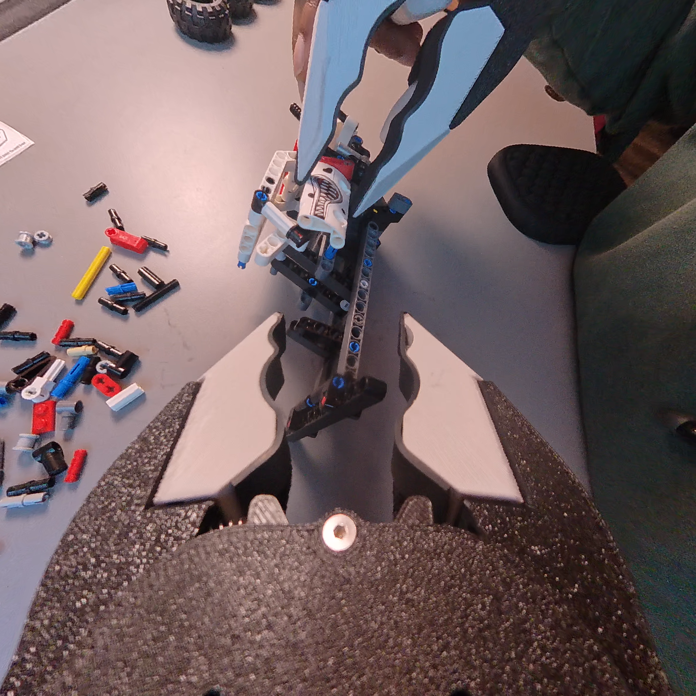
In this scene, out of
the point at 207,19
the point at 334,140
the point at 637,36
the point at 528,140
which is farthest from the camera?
the point at 528,140

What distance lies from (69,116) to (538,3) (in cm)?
31.2

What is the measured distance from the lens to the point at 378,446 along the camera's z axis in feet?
0.622

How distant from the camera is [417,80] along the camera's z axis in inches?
6.13

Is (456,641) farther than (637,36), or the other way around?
(637,36)

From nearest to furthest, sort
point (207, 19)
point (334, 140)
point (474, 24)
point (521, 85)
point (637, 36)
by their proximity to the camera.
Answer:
1. point (474, 24)
2. point (334, 140)
3. point (637, 36)
4. point (207, 19)
5. point (521, 85)

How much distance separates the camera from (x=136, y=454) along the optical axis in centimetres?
7.0

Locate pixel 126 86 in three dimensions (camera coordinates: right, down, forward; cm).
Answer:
(-18.8, -22.2, 24.7)

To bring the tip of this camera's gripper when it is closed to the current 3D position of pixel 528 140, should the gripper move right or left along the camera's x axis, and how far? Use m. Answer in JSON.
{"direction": "right", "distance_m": 0.225}

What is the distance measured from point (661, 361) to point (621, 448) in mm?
63

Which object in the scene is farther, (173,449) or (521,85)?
(521,85)

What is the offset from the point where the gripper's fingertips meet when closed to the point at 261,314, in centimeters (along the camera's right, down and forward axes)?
(-6.0, -0.9, 5.1)

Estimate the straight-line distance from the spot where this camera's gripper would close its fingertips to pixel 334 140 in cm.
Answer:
12.8

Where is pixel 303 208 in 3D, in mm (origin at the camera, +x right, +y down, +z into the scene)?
(-21, -65, 136)

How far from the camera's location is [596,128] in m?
0.830

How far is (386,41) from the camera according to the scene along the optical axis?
0.545 ft

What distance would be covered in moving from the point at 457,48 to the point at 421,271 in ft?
0.456

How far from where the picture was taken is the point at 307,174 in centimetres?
14.8

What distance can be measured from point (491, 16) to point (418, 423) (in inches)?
6.97

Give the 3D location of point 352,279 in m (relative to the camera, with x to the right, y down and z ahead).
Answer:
(0.003, -0.039, 0.167)

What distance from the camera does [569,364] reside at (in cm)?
25.1

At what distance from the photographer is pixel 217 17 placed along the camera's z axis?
0.904 ft

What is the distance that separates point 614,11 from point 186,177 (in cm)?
34.7

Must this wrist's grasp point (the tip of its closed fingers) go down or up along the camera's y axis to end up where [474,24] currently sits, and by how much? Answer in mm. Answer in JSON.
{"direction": "up", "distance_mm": 127}

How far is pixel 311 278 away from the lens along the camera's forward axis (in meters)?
0.166

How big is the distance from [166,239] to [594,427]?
342 millimetres

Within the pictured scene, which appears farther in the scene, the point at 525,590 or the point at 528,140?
the point at 528,140
